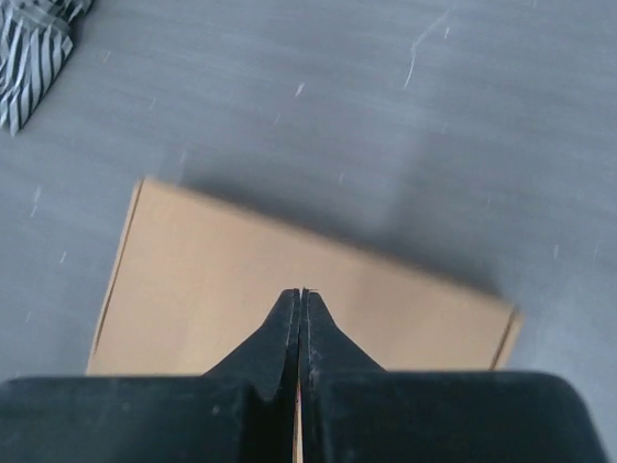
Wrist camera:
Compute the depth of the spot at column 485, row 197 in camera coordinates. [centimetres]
30.0 centimetres
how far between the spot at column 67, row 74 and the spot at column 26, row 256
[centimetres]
17.8 centimetres
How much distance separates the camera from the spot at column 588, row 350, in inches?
11.1 inches
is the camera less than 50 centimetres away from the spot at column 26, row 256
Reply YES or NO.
YES
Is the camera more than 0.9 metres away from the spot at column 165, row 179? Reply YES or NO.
NO
